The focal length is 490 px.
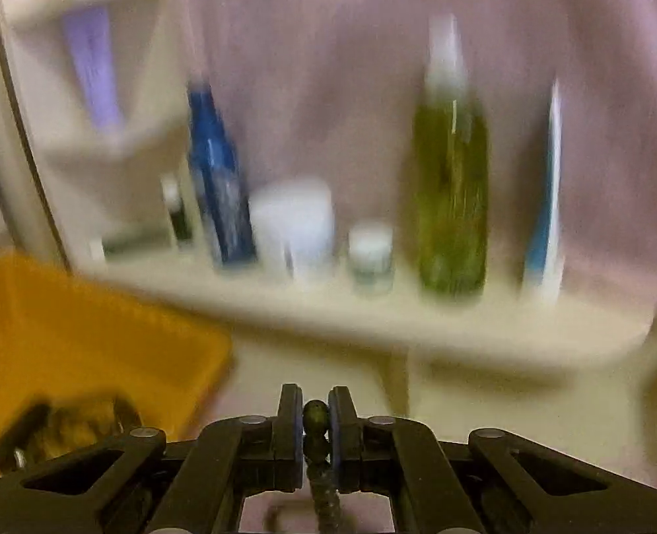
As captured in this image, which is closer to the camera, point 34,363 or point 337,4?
point 337,4

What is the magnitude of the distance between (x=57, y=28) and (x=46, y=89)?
63mm

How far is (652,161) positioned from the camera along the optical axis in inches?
10.35

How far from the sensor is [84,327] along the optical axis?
0.440 meters

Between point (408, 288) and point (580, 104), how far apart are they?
17.5cm

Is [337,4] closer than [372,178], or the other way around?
[337,4]

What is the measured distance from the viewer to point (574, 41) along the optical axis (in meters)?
0.253

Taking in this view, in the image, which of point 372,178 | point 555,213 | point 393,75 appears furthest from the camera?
point 372,178

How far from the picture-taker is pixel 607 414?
339 mm

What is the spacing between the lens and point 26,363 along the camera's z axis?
0.415 meters

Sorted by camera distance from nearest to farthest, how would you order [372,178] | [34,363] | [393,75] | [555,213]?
[555,213] < [393,75] < [372,178] < [34,363]

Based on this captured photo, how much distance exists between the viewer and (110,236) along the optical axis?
49.1 centimetres

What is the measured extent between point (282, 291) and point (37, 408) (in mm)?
233

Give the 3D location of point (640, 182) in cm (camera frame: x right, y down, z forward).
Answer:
(20.3, -5.6, 27.4)

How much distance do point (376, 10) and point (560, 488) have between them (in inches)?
12.08

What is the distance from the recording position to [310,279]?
1.218 feet

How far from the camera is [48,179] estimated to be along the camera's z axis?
411mm

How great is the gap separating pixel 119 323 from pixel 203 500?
398mm

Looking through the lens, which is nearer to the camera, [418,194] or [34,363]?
[418,194]

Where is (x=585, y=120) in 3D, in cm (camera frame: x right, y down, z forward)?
(16.3, -9.3, 27.4)

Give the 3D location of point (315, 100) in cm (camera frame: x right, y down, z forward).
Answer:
(-0.9, -12.2, 35.1)

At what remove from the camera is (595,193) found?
293mm

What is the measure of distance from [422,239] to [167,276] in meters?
0.225
